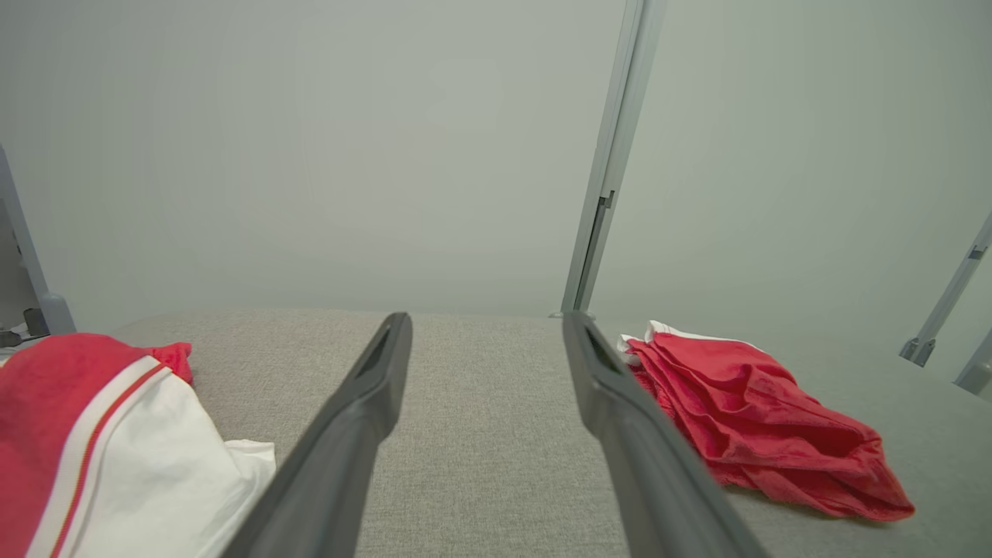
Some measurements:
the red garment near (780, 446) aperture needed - 0.080 m
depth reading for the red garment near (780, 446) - 0.239 m
